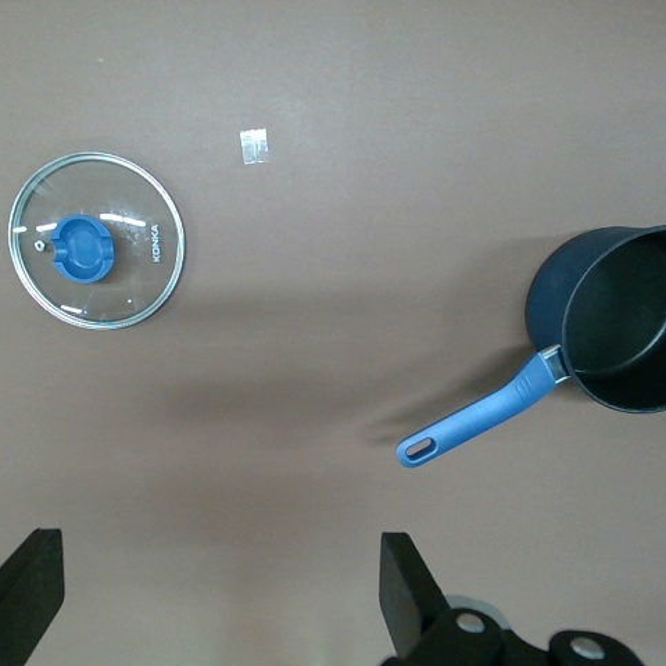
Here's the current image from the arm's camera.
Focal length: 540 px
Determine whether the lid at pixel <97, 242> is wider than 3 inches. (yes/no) Yes.
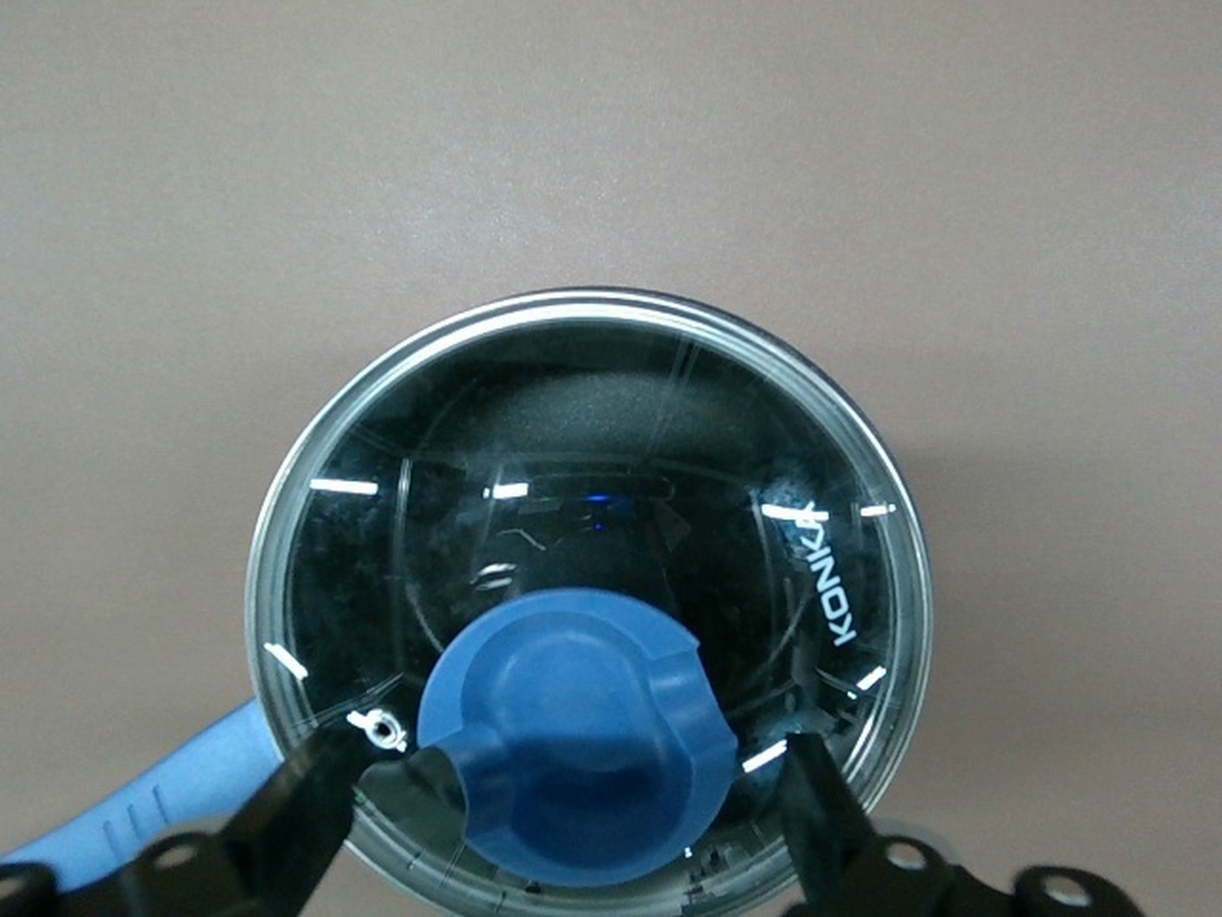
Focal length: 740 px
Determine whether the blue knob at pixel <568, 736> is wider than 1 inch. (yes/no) Yes.
